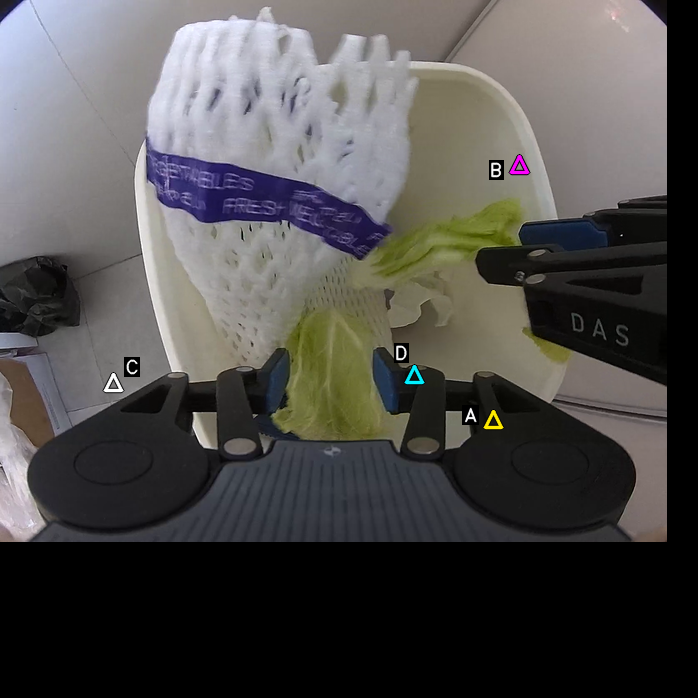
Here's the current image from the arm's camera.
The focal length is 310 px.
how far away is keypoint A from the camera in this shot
6.4 centimetres
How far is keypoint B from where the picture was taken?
14.8 centimetres
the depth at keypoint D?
9.7 centimetres
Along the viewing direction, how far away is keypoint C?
48.0 centimetres
